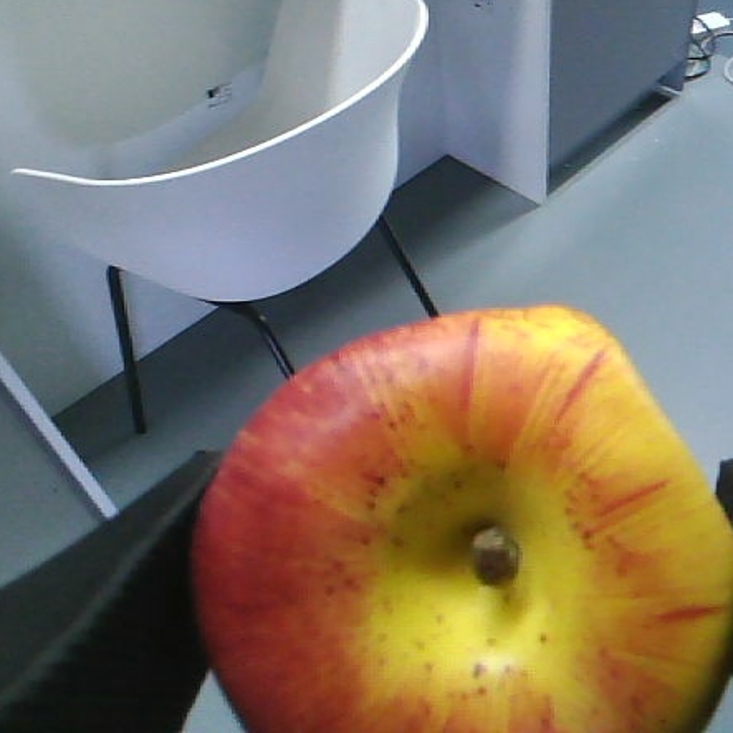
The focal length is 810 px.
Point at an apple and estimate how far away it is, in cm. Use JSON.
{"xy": [470, 517], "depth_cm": 10.5}
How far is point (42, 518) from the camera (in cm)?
140.3
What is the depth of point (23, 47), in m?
1.066
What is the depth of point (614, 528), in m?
0.099
